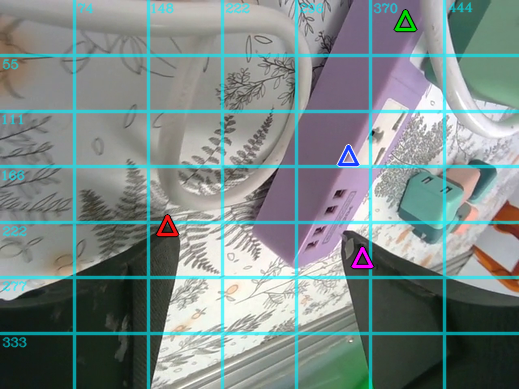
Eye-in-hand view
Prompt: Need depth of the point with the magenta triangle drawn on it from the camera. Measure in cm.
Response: Roughly 11.9cm

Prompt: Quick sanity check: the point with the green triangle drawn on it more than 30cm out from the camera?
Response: No

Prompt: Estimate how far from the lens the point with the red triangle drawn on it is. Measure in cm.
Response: Roughly 15.0cm

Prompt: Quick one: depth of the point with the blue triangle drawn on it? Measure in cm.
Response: Roughly 14.0cm

